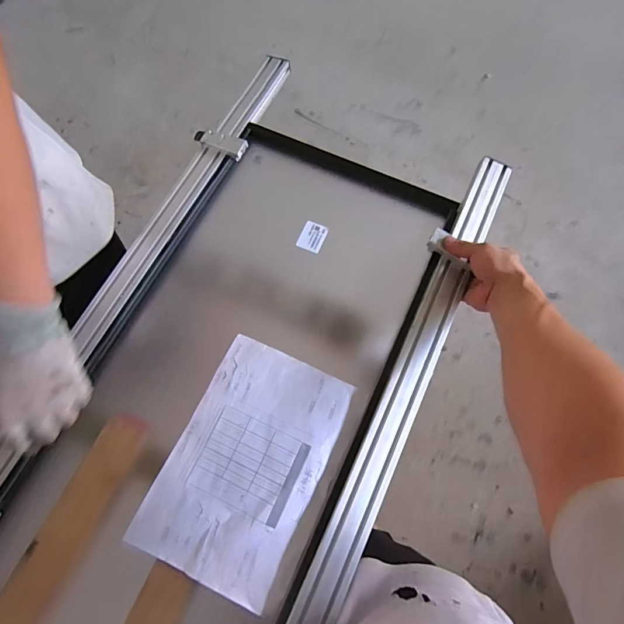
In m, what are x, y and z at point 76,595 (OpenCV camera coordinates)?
(-0.309, 0.371, 0.502)

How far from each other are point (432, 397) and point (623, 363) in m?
0.744

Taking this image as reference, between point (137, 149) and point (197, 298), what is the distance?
1.501 meters

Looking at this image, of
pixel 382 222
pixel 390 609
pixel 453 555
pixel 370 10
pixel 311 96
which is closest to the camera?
pixel 390 609

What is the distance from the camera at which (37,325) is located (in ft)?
1.382

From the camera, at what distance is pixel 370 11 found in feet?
6.653

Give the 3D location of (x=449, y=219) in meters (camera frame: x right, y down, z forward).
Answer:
(0.222, -0.149, 0.617)

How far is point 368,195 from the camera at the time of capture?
0.640 metres

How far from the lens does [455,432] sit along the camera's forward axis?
53.51 inches

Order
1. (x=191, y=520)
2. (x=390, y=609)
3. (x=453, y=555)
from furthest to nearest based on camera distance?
(x=453, y=555)
(x=191, y=520)
(x=390, y=609)

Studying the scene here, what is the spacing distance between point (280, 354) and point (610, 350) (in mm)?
1493

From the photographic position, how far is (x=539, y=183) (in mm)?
1760

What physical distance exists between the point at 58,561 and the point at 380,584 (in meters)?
0.415

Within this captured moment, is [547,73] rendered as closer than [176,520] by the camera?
No

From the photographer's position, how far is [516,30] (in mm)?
2046

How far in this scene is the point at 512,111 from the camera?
1.893 meters

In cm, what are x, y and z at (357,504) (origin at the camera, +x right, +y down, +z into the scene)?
(5.7, 24.0, 47.8)

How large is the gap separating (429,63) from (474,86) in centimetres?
26.4

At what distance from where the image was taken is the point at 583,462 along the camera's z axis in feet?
0.873

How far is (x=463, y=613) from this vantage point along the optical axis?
16.92 inches

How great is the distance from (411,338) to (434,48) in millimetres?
2091

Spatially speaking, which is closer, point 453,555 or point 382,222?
point 382,222

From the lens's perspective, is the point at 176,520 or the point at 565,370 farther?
the point at 176,520
